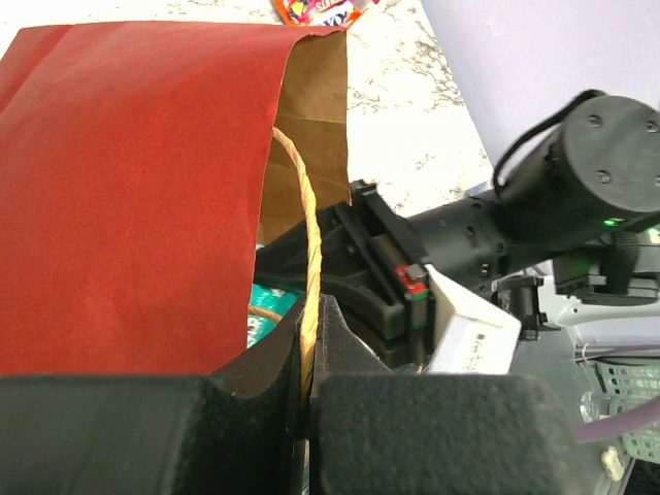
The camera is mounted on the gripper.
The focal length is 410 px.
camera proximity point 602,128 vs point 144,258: point 144,258
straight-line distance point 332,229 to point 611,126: 152mm
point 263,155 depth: 148mm
